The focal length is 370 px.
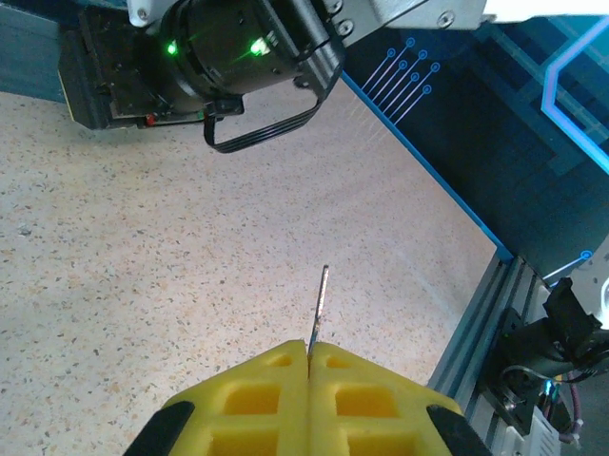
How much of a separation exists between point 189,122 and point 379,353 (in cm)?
26.3

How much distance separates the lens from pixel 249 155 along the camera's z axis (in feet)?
1.403

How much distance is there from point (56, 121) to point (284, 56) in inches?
9.43

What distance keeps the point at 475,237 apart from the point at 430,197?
0.110 meters

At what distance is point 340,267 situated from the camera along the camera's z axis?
1.301 ft

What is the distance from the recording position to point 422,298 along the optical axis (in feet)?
1.470

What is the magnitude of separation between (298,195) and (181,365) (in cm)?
24.2

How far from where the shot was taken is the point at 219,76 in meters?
0.191

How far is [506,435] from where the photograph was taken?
1.252 feet

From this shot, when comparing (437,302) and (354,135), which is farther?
(354,135)

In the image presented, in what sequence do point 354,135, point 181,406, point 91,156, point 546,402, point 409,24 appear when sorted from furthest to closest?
1. point 354,135
2. point 546,402
3. point 91,156
4. point 409,24
5. point 181,406

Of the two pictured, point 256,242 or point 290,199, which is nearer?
point 256,242

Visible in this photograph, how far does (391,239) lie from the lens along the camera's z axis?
0.491 meters

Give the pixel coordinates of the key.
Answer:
(321,299)

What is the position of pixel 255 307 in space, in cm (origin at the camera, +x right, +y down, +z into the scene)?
(-4.0, 6.6, 30.5)

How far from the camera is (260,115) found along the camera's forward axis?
1.627ft

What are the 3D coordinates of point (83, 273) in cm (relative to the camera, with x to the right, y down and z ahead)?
(-14.7, 3.0, 24.4)

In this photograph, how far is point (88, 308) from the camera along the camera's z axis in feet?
0.764
